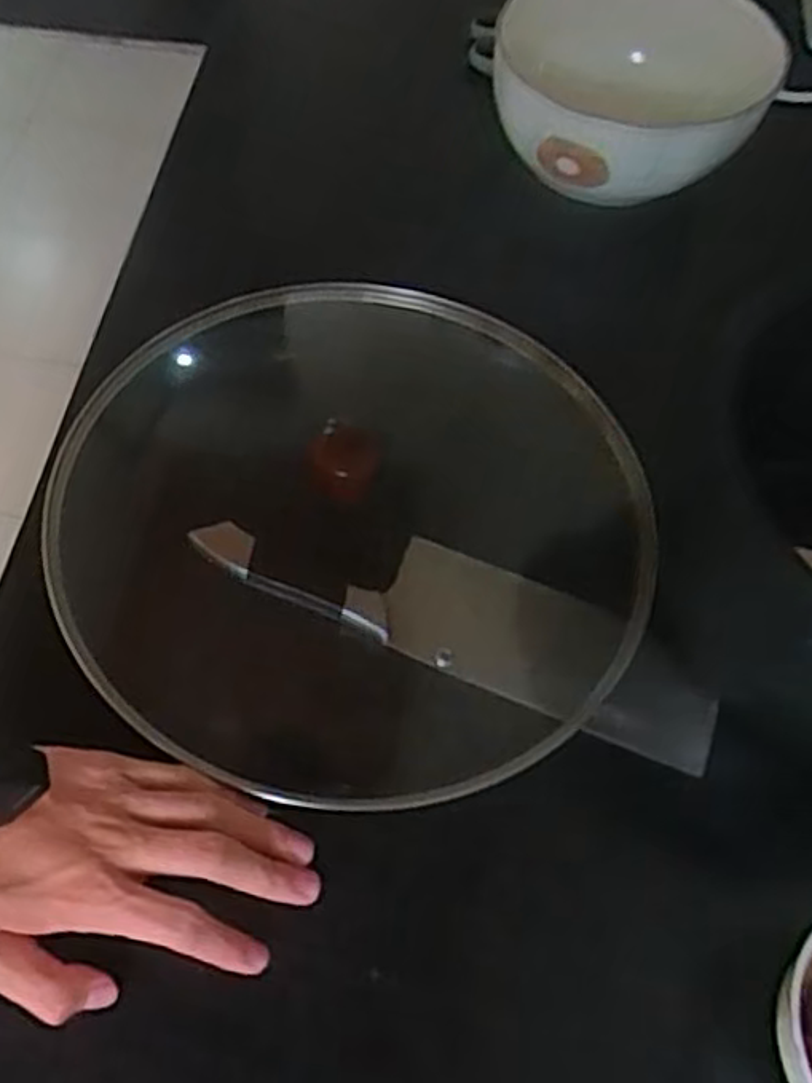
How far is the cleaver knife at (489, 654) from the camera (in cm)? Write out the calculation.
Opposite edges: (190, 531), (712, 744)
Physical size parallel to the image plane ≈ 30.0 cm
Size in the image = sqrt((712 - 190)^2 + (744 - 531)^2) = 564 px
Focal length ≈ 950 px
Distance = focal length * physical size / size in the image = 950 * 30.0 / 564 = 50.5 cm
